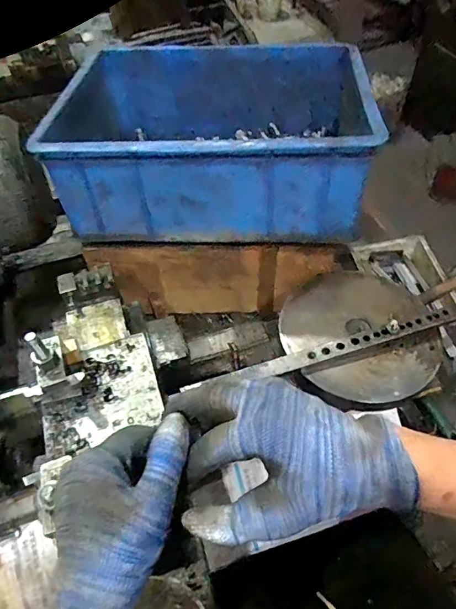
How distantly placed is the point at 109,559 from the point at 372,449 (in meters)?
0.160

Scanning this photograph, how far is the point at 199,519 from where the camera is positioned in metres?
0.246

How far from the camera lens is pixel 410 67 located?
7.686 feet

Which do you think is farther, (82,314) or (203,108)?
(203,108)

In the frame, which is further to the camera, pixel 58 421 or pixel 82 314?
pixel 82 314

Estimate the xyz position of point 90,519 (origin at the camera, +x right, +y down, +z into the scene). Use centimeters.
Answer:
(-7.5, 11.7, 24.0)

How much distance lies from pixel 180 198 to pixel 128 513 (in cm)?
38.8

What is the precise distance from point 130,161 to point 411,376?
0.405 m

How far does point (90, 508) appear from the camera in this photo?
24.3 centimetres

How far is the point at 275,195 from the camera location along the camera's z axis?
0.536 m

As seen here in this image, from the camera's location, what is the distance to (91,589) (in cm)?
23.1

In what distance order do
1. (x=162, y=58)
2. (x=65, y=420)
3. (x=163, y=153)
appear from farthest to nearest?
(x=162, y=58), (x=163, y=153), (x=65, y=420)

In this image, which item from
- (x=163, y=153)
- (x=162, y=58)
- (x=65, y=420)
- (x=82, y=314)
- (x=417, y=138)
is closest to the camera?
(x=65, y=420)

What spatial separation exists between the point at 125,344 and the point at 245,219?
0.220 meters

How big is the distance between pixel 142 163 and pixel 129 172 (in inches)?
0.86

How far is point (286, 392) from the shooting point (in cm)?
26.9

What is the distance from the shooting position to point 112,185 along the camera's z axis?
0.537 m

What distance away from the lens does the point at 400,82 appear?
7.297 feet

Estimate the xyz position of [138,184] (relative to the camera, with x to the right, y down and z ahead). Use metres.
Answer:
(-0.108, -0.144, 0.533)

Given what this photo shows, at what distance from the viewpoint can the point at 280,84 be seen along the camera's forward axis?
0.700m

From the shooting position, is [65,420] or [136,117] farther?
[136,117]

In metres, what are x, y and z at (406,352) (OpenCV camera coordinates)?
(0.207, 0.056, 0.513)

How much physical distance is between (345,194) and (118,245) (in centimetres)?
30.6
